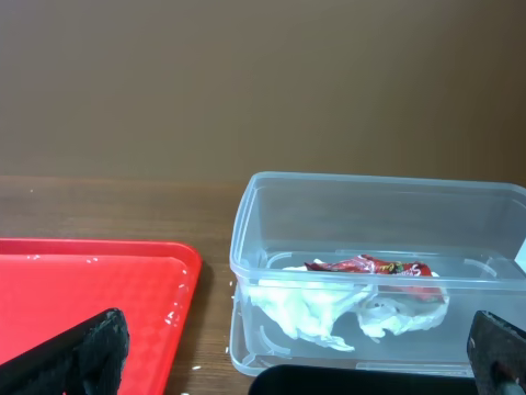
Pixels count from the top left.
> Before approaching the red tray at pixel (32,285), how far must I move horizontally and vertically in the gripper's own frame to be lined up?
The sideways and vertical offset from the gripper's axis to the red tray at pixel (32,285) is 27.6 centimeters left and 16.4 centimeters down.
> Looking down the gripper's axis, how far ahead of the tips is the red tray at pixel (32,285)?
Measured along the approach axis, the fingertips are short of the red tray by 21.9 centimeters.
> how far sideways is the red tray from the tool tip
Centering the tool tip on the red tray calls for a sideways translation of 27.6 centimeters left.
